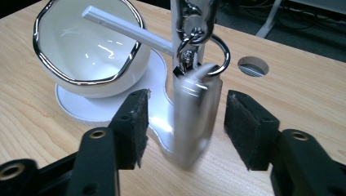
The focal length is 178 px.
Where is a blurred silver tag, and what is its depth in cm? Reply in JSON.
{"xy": [192, 118], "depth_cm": 12.0}
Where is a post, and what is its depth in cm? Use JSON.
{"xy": [176, 15], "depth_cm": 8.6}
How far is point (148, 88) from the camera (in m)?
0.254
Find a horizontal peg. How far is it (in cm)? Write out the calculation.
Pixel: (122, 26)
Edge pixels: (85, 10), (172, 48)
Span in pixels = sqrt((172 - 85)**2 + (48 - 10)**2) = 95 px
True span ~ 4.9 cm
Distance from the camera = focal length * true span / span in pixels = 178 * 4.9 / 95 = 9.2 cm
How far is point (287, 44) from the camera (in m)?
1.316
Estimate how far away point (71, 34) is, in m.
0.235
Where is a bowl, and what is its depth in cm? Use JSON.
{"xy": [89, 45], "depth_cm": 25.6}
